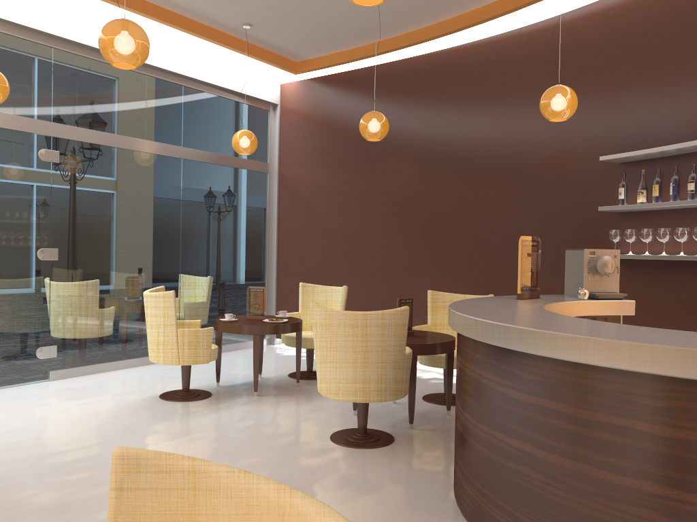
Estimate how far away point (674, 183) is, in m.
4.805
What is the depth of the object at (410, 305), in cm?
514.3
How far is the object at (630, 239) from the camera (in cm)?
522.3
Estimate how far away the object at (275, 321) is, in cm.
596.4
